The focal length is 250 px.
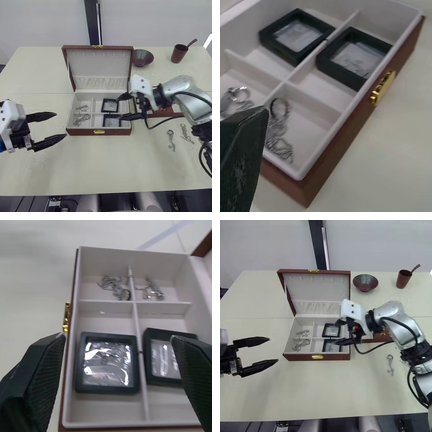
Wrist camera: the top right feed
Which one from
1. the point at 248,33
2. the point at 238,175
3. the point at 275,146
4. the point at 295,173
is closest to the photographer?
the point at 238,175

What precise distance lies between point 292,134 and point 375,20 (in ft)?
0.578

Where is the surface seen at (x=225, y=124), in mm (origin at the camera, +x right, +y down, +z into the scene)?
(-29, 5, 75)

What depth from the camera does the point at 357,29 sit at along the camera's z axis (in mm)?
329

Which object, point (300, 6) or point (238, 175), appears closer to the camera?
point (238, 175)

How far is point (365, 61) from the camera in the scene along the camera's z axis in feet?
0.960

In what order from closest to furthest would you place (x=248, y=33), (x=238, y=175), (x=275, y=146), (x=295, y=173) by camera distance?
1. (x=238, y=175)
2. (x=295, y=173)
3. (x=275, y=146)
4. (x=248, y=33)

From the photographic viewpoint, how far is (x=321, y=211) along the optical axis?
21.0 cm

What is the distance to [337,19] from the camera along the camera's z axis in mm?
339

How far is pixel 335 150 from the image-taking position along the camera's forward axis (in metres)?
0.198

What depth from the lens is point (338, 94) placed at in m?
0.269

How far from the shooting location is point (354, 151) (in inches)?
9.39

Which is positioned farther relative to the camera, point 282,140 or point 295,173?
point 282,140

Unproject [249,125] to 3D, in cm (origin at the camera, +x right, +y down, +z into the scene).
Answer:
(-2.4, 0.6, 8.0)

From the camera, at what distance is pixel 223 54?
27.4 centimetres

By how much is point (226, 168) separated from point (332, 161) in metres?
0.148

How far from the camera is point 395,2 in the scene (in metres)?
0.278

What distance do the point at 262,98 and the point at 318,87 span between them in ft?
0.198

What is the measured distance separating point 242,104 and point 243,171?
197 millimetres

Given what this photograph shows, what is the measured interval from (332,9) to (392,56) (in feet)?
0.459

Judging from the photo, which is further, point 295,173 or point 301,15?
point 301,15

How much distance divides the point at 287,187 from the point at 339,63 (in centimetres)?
15.1

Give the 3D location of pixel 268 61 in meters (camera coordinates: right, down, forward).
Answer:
(-0.067, -0.052, 0.301)
